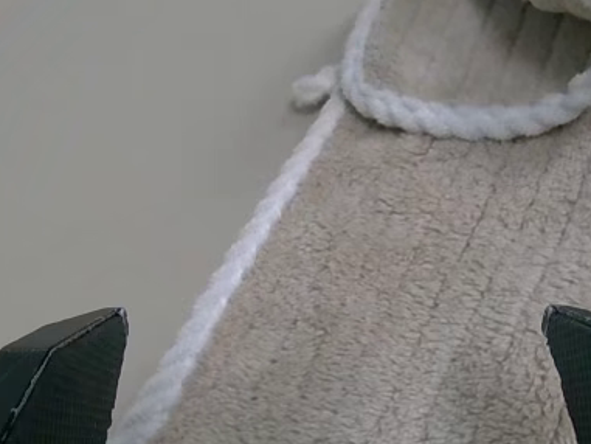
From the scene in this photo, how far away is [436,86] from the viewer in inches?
7.47

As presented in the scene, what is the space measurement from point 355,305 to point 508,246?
3.9cm

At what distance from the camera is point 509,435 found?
0.112 meters

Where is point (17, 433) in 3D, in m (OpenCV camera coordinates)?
(-0.029, 0.022, 0.062)

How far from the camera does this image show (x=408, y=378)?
0.422 feet

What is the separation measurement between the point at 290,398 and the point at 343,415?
0.51 inches

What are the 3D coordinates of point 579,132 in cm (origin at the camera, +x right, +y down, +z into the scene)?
(7.6, -2.4, 16.8)

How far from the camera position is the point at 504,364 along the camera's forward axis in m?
0.120

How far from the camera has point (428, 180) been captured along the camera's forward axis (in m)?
0.168

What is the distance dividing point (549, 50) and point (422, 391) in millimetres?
116

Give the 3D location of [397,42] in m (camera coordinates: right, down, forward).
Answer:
(0.032, -0.056, 0.200)

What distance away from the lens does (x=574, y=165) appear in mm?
161

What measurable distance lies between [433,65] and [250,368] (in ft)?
0.365

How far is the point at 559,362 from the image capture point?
0.099 metres

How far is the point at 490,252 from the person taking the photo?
0.148 meters

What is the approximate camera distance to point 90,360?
0.280 feet

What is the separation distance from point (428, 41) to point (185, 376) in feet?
0.421
